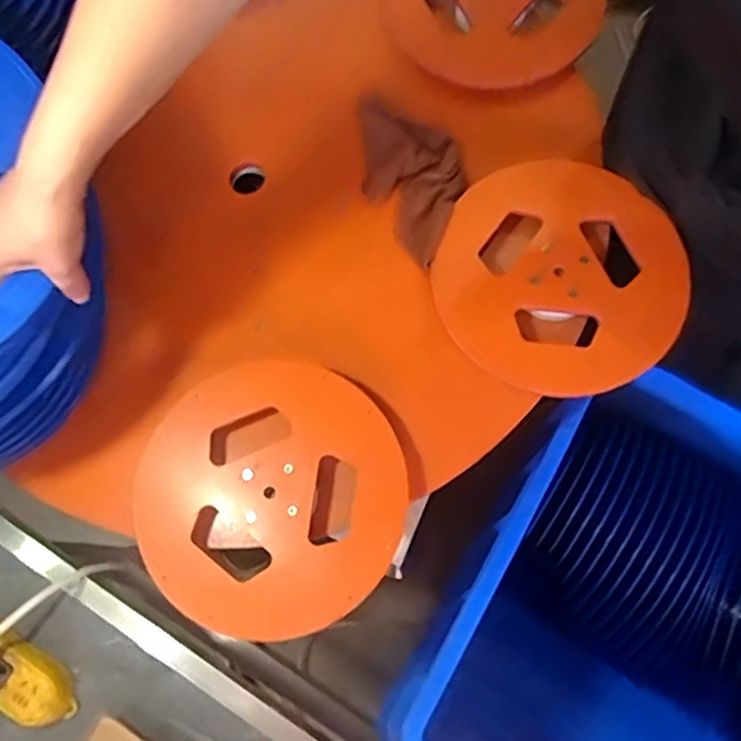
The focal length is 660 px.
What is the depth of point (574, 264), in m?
0.714
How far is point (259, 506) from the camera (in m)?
0.659
